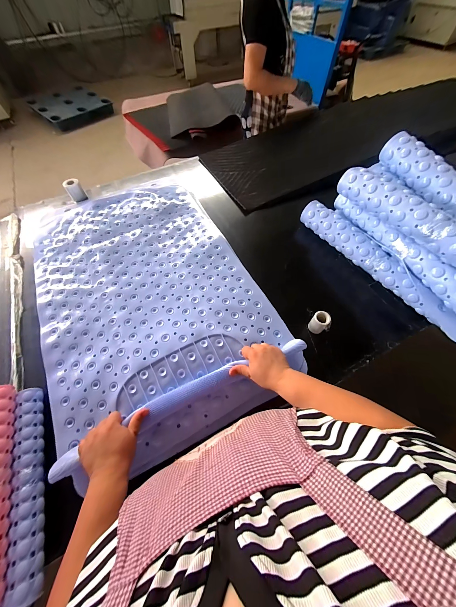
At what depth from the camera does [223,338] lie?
0.564 m

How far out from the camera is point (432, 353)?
75.7 centimetres

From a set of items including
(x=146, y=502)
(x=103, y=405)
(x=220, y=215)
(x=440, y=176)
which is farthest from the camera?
(x=220, y=215)

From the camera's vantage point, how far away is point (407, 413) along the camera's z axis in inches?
31.66

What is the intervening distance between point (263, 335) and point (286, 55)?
157.9 centimetres

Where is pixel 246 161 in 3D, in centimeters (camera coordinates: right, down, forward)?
(9.1, -69.0, 106.6)

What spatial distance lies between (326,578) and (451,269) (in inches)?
27.13

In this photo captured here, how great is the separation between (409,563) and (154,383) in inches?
18.61

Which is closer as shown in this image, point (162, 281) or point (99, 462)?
point (99, 462)

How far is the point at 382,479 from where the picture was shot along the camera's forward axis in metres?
0.192

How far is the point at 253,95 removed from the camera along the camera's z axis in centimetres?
129.1

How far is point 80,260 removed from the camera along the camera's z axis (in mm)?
717

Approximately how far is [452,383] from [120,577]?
101.1 centimetres

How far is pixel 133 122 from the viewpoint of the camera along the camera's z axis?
201.6 centimetres

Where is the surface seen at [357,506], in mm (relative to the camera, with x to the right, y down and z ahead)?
(108, 169, 182)

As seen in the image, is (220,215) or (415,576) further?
(220,215)

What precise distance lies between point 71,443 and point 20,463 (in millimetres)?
99

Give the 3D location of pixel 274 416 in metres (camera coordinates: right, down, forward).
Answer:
(0.069, 0.167, 0.323)

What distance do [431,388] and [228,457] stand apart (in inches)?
34.09

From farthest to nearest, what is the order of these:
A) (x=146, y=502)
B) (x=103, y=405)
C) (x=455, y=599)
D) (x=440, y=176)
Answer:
(x=440, y=176) > (x=103, y=405) > (x=146, y=502) > (x=455, y=599)

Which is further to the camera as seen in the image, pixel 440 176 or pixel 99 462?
pixel 440 176

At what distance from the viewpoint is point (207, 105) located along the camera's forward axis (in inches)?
76.49

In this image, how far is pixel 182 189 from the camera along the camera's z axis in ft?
2.985
